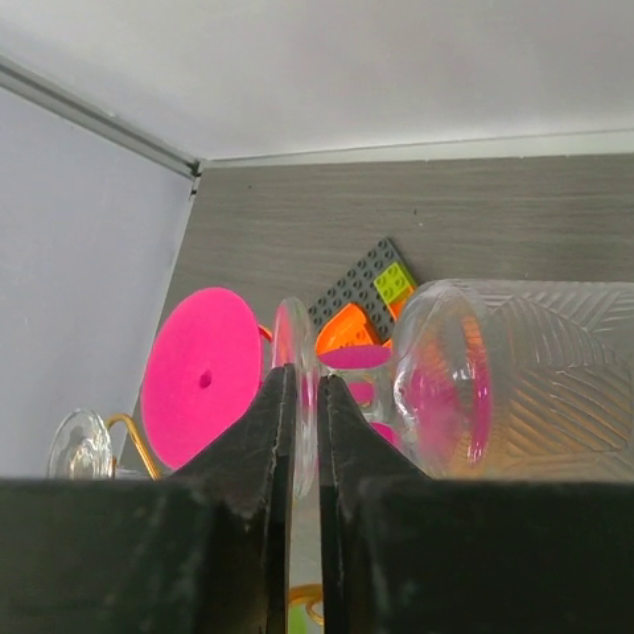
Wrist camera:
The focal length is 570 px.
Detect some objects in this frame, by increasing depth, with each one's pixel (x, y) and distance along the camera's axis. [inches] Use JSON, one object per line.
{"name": "pink round disc", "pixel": [202, 373], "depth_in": 9.1}
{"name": "yellow-green block", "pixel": [395, 280], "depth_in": 22.5}
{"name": "gray perforated plate", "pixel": [357, 285], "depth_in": 24.4}

